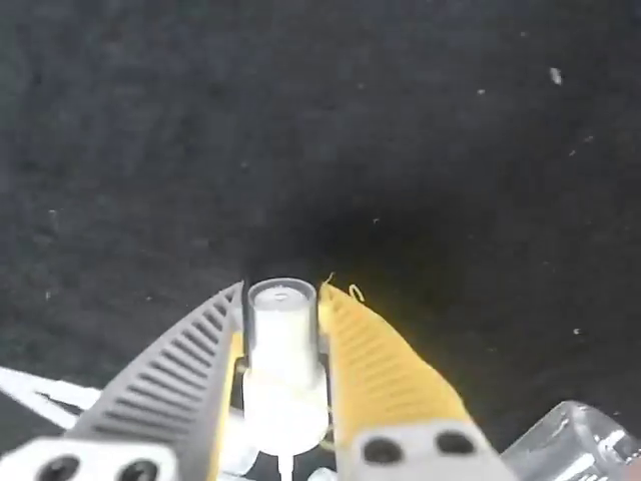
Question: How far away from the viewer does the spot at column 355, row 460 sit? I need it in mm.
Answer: About 77 mm.

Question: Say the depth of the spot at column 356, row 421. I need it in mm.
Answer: About 88 mm.

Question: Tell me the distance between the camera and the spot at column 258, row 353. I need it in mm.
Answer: About 119 mm.

